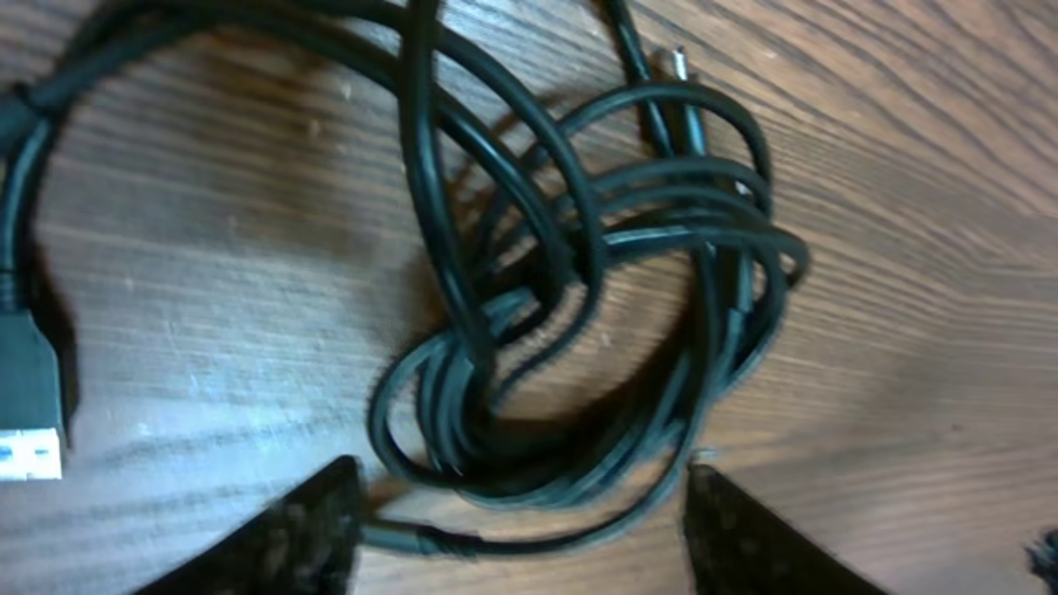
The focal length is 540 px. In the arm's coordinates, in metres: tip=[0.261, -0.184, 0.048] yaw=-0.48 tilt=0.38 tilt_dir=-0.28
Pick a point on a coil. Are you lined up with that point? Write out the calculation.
Coil: at (595, 281)
Spot straight below the gripper: (456, 362)
Gap right in the image ≈ 0.027 m
Gap up in the image ≈ 0.026 m
Image right, in the arm's axes = (cos(yaw), sin(yaw)) = (cos(-0.48), sin(-0.48)) = (0.887, -0.462)
Image up, in the arm's axes = (-sin(yaw), cos(yaw)) = (0.462, 0.887)
Move = gap right * image right + gap up * image up = 0.027 * (0.887, -0.462) + 0.026 * (0.462, 0.887) = (0.036, 0.011) m
New position = tip + move = (0.261, -0.184) + (0.036, 0.011) = (0.297, -0.173) m
Length of the move = sqrt(0.036^2 + 0.011^2) = 0.038 m
Lined up (within 0.02 m)? 0.038 >= 0.02, so no
